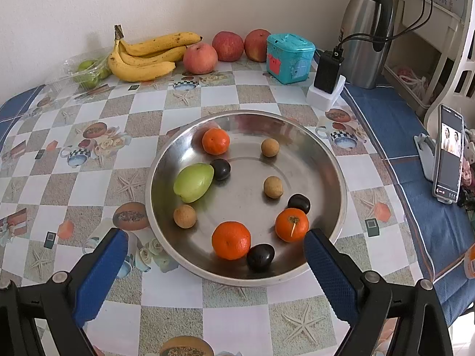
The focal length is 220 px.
Between the green pear-like fruit at (x=193, y=181) and the teal box at (x=290, y=53), the tinier object in reality is the green pear-like fruit.
The side of the image the teal box at (x=290, y=53) must move toward to reach the green pear-like fruit at (x=193, y=181) is the left.
In image terms, the vertical direction the green pear-like fruit at (x=193, y=181) must move to reach the teal box at (x=290, y=53) is up.
